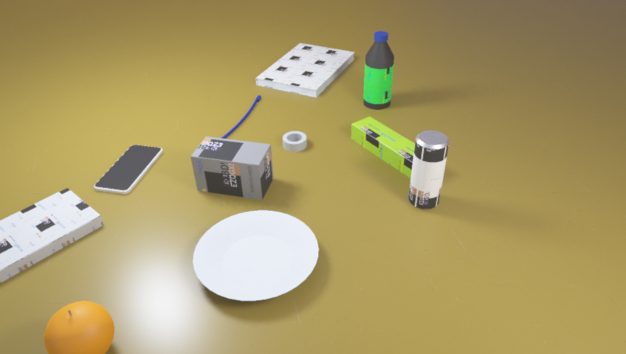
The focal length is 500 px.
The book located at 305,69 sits 50.8 inches from the camera.
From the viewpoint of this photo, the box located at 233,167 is 34.3 inches away.
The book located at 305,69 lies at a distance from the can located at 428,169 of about 22.9 inches.
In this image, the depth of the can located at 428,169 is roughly 32.1 inches.
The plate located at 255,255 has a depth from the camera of 30.9 inches.
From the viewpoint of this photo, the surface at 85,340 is 23.7 inches away.
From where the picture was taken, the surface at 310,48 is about 55.2 inches away.
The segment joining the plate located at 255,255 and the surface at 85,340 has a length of 10.6 inches.
